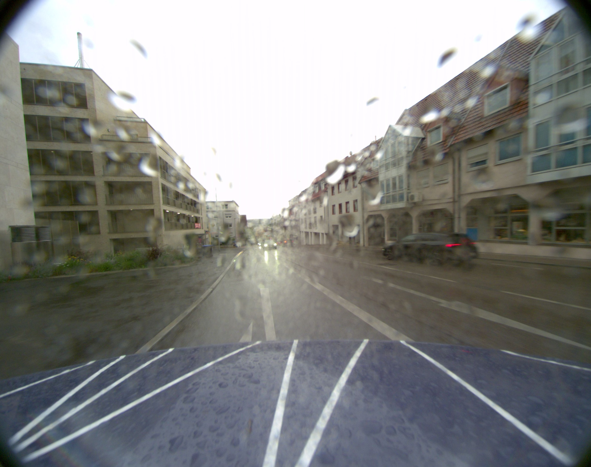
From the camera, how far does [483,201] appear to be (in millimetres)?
12607

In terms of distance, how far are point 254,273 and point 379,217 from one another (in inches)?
682

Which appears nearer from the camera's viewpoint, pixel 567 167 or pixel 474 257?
pixel 474 257

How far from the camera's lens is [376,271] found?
332 inches

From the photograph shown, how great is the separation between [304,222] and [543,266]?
1479 inches

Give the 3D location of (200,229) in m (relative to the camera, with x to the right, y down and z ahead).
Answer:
(-18.71, -1.19, 40.51)

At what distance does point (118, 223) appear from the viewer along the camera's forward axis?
2272 centimetres

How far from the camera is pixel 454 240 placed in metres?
8.04

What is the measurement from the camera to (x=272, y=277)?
8.63 meters

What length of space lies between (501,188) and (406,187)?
5792 millimetres

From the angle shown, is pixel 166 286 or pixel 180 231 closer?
pixel 166 286

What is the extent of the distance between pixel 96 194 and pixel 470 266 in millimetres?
29630

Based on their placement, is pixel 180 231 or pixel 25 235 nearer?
pixel 25 235

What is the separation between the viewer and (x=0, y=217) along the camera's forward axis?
36.4 ft

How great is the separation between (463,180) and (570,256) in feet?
19.3

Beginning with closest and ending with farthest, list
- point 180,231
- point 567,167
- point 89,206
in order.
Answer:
point 567,167 < point 89,206 < point 180,231

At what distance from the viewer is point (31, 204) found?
1317cm

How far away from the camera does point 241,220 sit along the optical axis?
79.3m

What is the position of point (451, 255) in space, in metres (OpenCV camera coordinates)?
(5.98, 0.74, 8.03)

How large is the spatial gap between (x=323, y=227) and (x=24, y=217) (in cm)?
2983

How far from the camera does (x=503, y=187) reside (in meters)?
10.8

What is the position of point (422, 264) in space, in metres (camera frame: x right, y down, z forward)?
(5.93, 1.35, 9.80)

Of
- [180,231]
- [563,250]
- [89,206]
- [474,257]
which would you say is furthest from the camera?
[180,231]
